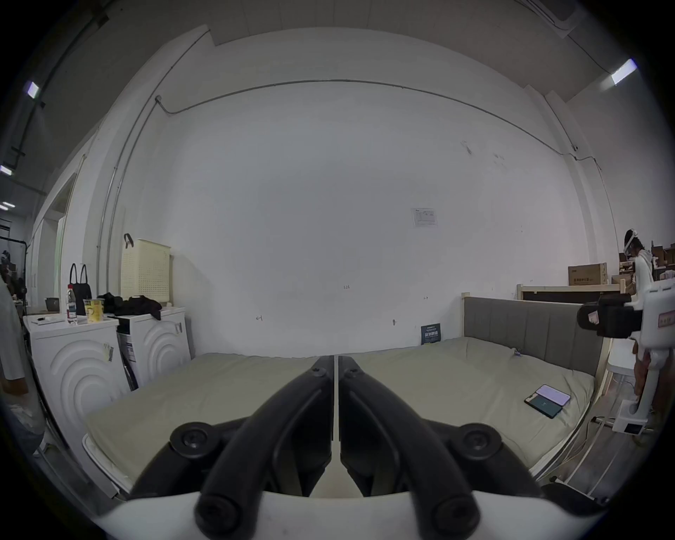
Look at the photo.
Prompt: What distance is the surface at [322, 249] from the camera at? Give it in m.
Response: ~1.41 m

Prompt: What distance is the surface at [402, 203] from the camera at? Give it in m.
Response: ~1.47 m

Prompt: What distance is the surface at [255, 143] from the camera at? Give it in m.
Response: ~1.43 m

